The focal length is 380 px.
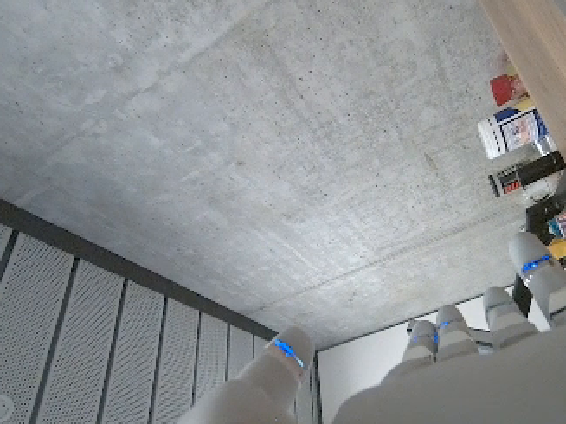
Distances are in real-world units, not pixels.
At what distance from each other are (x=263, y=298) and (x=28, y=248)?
1015mm

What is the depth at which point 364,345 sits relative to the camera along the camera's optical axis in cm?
255.8

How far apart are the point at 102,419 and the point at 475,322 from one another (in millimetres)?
1939

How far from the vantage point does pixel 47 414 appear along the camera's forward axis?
133.7cm

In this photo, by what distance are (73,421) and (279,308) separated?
1.09 metres

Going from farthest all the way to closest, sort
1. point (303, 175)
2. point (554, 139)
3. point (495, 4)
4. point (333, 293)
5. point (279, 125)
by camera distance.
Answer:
point (333, 293), point (303, 175), point (279, 125), point (495, 4), point (554, 139)

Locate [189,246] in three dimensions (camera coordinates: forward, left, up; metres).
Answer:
(1.758, 0.377, -0.145)

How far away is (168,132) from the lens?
4.296 ft

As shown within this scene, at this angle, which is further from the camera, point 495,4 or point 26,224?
point 26,224

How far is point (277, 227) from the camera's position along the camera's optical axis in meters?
1.66

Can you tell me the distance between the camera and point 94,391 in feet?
4.85

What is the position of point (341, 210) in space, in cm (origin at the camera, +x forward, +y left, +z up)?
(158.9, -25.4, 0.5)

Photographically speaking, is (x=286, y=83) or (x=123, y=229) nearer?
(x=286, y=83)

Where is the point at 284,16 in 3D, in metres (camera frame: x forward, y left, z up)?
(1.029, -0.019, 0.442)

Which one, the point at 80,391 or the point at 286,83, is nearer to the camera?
the point at 286,83

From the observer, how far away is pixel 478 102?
118.8cm

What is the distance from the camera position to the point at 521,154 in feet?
4.37

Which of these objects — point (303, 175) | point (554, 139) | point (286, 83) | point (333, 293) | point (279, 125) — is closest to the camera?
point (554, 139)

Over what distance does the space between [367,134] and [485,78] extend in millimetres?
398

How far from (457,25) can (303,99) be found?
470mm

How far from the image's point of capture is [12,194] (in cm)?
151.5

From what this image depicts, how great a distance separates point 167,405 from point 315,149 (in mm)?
1160

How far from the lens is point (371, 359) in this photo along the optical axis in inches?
98.00
